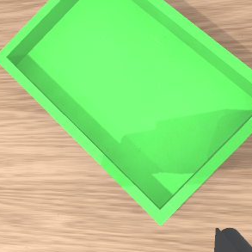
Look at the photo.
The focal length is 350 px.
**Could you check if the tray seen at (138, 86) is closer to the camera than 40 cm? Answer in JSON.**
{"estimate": true}

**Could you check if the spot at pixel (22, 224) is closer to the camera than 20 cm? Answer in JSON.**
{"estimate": false}

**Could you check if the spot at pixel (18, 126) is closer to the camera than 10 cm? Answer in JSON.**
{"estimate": false}

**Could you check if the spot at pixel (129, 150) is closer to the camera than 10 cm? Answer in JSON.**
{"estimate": false}

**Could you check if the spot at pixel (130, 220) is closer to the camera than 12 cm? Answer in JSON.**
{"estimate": false}

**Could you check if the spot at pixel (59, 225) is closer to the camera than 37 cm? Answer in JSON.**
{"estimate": true}

